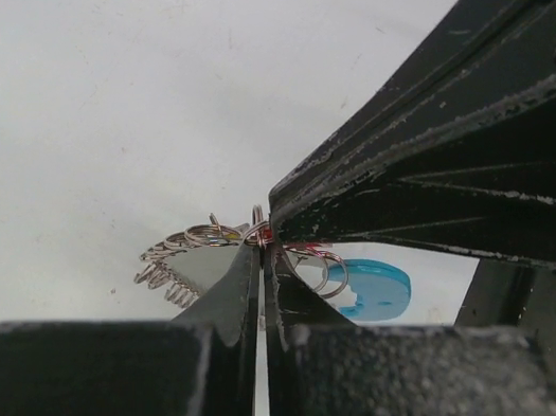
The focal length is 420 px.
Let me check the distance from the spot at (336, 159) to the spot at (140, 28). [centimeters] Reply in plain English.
They're about 41.9 centimeters apart.
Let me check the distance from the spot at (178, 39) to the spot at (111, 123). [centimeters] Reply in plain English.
They're about 11.8 centimeters apart.
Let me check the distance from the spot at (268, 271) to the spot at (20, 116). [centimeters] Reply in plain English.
They're about 40.0 centimeters apart.
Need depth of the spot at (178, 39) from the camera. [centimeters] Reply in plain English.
About 43.4 centimeters from the camera.
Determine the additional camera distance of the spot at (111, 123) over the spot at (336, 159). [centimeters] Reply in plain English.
29.1 centimeters behind.
